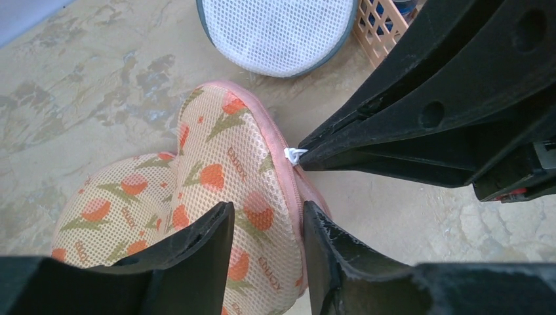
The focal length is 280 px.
<question>Estimate depth: the spot at pixel column 330, row 31.
1) 29.6cm
2) 55.3cm</question>
<answer>1) 29.6cm</answer>
<question>Estimate depth: the spot at pixel column 20, row 176.
1) 62.7cm
2) 117.9cm
3) 33.4cm</question>
<answer>3) 33.4cm</answer>
<question>Estimate depth: the spot at pixel column 176, row 14.
1) 39.8cm
2) 27.4cm</question>
<answer>1) 39.8cm</answer>
